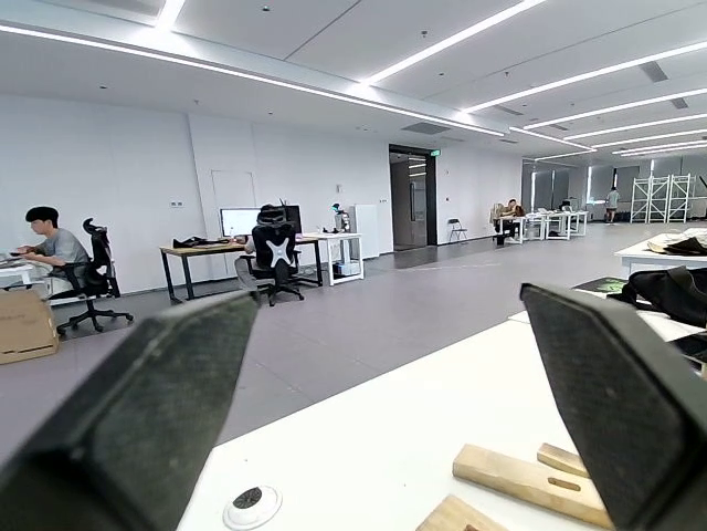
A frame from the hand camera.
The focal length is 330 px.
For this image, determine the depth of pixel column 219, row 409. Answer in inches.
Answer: 2.9 in
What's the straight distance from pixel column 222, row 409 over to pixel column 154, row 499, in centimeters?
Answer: 2.1 cm
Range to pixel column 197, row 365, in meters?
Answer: 0.065 m
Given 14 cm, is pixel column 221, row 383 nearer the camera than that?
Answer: yes
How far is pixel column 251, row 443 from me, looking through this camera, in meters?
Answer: 0.412 m
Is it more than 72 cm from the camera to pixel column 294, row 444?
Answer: no
